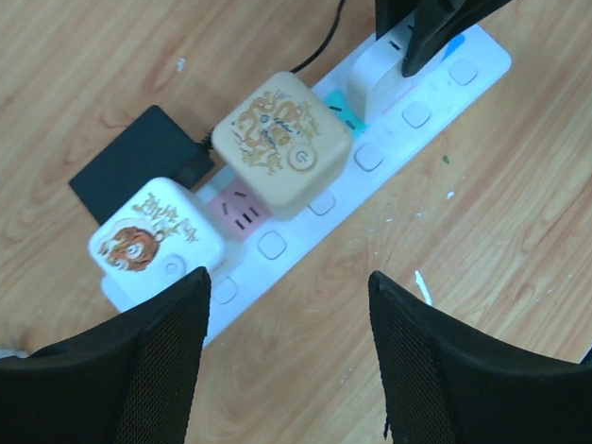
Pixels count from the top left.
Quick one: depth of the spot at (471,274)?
11.2 inches

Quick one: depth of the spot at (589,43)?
11.7 inches

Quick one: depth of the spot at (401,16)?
8.1 inches

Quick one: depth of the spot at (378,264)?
11.3 inches

